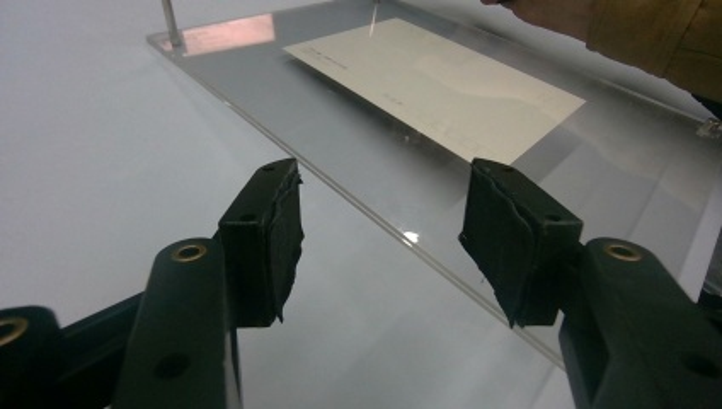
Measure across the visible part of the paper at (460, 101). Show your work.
Real size ≈ 19.3 cm
Edges: (320, 39), (541, 137)
Apparent size = √((541 - 320)² + (137 - 39)²) = 242 px
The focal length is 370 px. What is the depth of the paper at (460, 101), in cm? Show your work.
Depth = focal length · real size / apparent size = 370 · 19.3 / 242 = 29.5 cm
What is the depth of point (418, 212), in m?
0.201
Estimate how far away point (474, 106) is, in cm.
28.3
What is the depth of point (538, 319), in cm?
8.4
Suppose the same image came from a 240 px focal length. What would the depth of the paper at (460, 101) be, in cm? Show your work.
Depth = focal length · real size / apparent size = 240 · 19.3 / 242 = 19.1 cm
